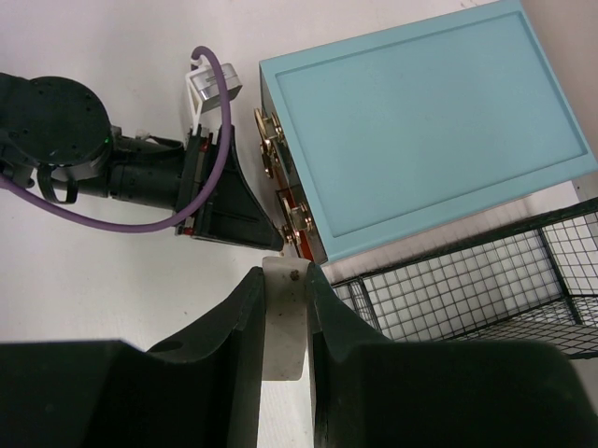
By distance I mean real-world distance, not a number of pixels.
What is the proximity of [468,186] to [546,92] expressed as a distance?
108 millimetres

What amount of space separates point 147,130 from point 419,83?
11.63 inches

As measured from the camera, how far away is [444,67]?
29.3cm

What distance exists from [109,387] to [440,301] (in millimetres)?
419

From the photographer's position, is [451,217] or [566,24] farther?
[566,24]

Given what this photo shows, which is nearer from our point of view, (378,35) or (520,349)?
(520,349)

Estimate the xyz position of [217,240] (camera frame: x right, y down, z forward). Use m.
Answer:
(-0.072, 0.012, 0.319)

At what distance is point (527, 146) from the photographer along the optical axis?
0.941ft

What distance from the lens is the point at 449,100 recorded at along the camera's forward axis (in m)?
0.289

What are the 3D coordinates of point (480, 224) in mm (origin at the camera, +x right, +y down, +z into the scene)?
(209, -3, 427)

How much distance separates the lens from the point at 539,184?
11.03 inches

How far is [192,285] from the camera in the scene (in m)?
0.390

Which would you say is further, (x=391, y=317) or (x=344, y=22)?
(x=344, y=22)

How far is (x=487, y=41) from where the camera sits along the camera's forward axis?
0.984ft

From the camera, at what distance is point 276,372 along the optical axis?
14.9cm

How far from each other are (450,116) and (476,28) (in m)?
0.084

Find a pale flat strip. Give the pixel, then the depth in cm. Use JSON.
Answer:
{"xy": [283, 327], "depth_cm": 14.6}

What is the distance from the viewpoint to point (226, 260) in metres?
0.398
